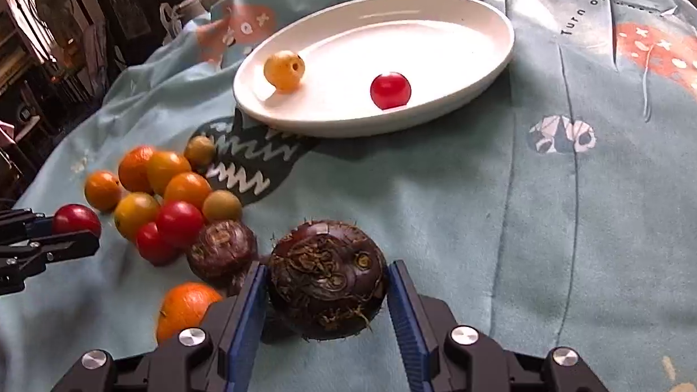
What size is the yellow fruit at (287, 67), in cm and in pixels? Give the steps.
Real size ~ 3.6 cm
Endpoints: (271, 84), (299, 56)
Apparent size = sqrt((299 - 271)**2 + (84 - 56)**2) = 40 px
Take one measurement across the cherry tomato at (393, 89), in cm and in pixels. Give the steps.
Real size ~ 3.0 cm
Endpoints: (369, 95), (410, 86)
Apparent size = sqrt((410 - 369)**2 + (95 - 86)**2) = 42 px
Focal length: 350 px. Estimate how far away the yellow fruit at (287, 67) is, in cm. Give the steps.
Distance = focal length * real size / apparent size = 350 * 3.6 / 40 = 31.5 cm
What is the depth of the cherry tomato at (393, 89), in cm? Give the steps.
Distance = focal length * real size / apparent size = 350 * 3.0 / 42 = 25.0 cm
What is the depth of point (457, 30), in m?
0.313
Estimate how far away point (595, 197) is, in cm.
14.6
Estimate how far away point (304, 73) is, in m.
0.334
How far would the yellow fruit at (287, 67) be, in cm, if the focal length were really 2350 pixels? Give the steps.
Distance = focal length * real size / apparent size = 2350 * 3.6 / 40 = 211.5 cm
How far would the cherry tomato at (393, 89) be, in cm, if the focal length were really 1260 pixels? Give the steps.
Distance = focal length * real size / apparent size = 1260 * 3.0 / 42 = 90.0 cm
